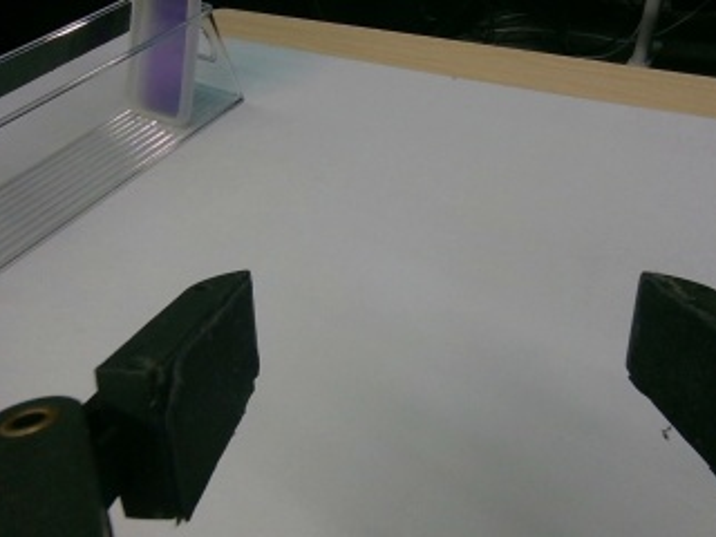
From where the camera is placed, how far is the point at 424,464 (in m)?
0.19

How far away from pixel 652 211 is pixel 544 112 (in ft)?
0.36

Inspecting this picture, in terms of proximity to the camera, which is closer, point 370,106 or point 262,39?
point 370,106

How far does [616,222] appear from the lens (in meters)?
0.25

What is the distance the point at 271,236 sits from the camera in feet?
0.95

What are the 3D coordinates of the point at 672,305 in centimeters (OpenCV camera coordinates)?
(5.5, 0.6, 8.1)

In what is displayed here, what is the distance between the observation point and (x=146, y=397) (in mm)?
64

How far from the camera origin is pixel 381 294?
0.25 m

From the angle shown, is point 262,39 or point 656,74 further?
point 262,39

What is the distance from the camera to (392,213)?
284 mm

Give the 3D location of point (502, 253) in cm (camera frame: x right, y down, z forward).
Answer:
(7.5, -0.8, 24.7)

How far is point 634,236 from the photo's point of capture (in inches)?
9.35

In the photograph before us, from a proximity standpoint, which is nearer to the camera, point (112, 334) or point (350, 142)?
point (112, 334)

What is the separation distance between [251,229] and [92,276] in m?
0.10

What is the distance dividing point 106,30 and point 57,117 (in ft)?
0.25

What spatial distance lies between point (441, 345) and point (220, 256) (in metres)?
0.14

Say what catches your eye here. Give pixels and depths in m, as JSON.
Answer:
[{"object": "tray", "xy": [50, 191], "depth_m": 0.365}]

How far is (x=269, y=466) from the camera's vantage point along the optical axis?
19.8 centimetres
